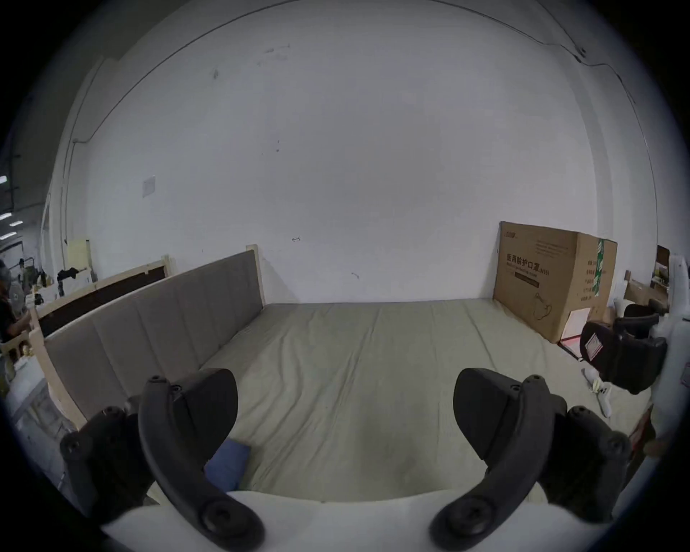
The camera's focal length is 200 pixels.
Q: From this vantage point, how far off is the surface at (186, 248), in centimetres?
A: 123.4 centimetres
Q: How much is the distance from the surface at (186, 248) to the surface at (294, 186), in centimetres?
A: 97.2 centimetres
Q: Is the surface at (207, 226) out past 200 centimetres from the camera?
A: no
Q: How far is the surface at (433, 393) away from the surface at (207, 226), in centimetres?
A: 154.4 centimetres
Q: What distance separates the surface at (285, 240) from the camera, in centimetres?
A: 115.6 centimetres
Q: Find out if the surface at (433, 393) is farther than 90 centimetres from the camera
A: no
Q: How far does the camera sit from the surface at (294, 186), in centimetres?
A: 106.5 centimetres
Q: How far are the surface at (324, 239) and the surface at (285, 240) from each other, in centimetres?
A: 23.6 centimetres
